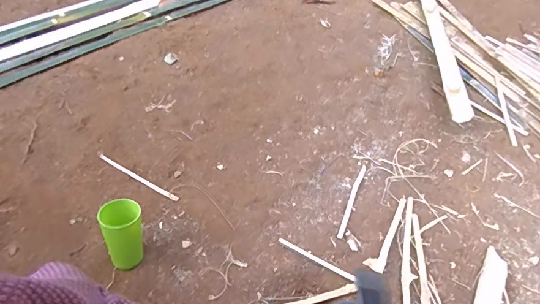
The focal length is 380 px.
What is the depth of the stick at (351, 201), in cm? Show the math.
Endpoints: (363, 165), (338, 238)
Physical size ≈ 18.6 cm
Size in the image = √((363 - 338)² + (238 - 165)²) = 77 px
Depth = focal length · physical size / size in the image = 380 · 18.6 / 77 = 91.8 cm
